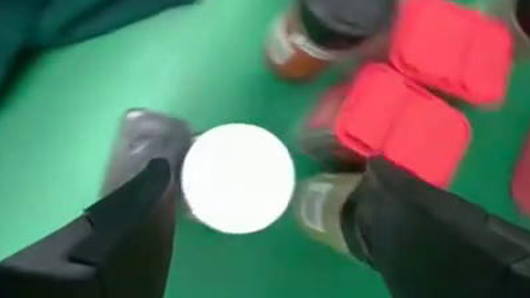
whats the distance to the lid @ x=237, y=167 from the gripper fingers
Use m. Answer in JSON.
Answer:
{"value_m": 0.074}
